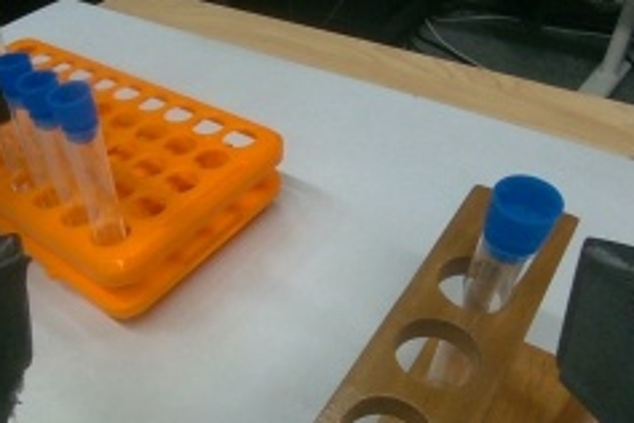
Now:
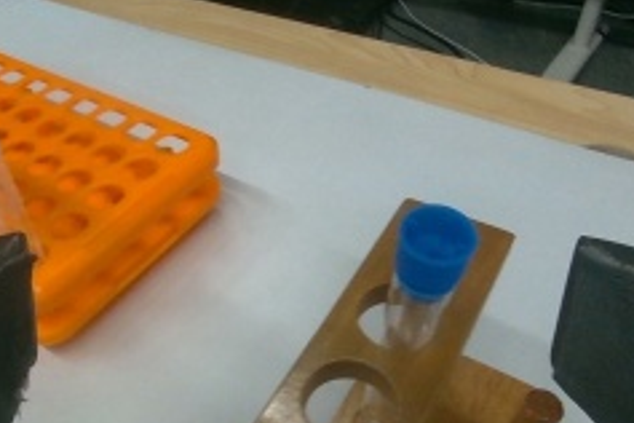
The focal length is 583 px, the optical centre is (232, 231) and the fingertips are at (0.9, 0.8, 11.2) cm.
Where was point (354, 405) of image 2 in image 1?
[429, 361]
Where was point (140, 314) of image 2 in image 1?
[207, 294]
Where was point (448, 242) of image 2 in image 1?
[536, 206]
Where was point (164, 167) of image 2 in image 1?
[233, 159]
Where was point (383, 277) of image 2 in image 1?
[461, 249]
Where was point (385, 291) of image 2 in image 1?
[465, 262]
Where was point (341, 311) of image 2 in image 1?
[422, 278]
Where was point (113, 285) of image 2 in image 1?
[184, 265]
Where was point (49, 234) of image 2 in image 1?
[129, 214]
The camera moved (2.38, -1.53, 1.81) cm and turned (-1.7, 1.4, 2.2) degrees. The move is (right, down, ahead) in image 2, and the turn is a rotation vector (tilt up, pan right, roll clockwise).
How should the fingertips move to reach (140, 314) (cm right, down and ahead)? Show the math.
Match in image 1: (207, 294)
Lens distortion: small
Corrected for the turn = (207, 294) rotated by (1.7, -1.4, -2.2) degrees = (195, 278)
Disparity in x = 195 - 140 = 55 px
Pixels from centre = 195 - 232 = -37 px
Depth = (focal length × move right - pixels from centre × move ahead) / disparity = (583 × 2.38 - (-37) × 1.81) / 55 = (1387.54 - (-66.97)) / 55 = 1454.51 / 55 = 26.4 cm
Right of the camera = (x - centre x) × depth / focal length = (140 - 232) × 26.4 / 583 = -4.2 cm
Down from the camera = (y - centre y) × depth / focal length = (314 - 231) × 26.4 / 583 = 3.8 cm
From the fingertips = (right, down, depth) - fingertips = (-4.2, 3.8, 26.4) - (0.9, 0.8, 11.2) = (-5.1, 3.0, 15.2) cm
Is that point where the fingertips would close? no
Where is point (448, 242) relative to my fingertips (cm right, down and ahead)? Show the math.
Match in image 1: (536, 206)
Lens distortion: small
Corrected for the turn = (536, 206) rotated by (1.7, -1.4, -2.2) degrees = (517, 178)
Disparity in x = 517 - 448 = 69 px
Pixels from centre = 517 - 232 = 285 px
Depth = (focal length × move right - pixels from centre × move ahead) / disparity = (583 × 2.38 - 285 × 1.81) / 69 = (1387.54 - 515.85) / 69 = 871.69 / 69 = 12.6 cm
Right of the camera = (x - centre x) × depth / focal length = (448 - 232) × 12.6 / 583 = 4.7 cm
Down from the camera = (y - centre y) × depth / focal length = (242 - 231) × 12.6 / 583 = 0.2 cm
From the fingertips = (right, down, depth) - fingertips = (4.7, 0.2, 12.6) - (0.9, 0.8, 11.2) = (3.8, -0.6, 1.4) cm
Is that point where the fingertips would close? no
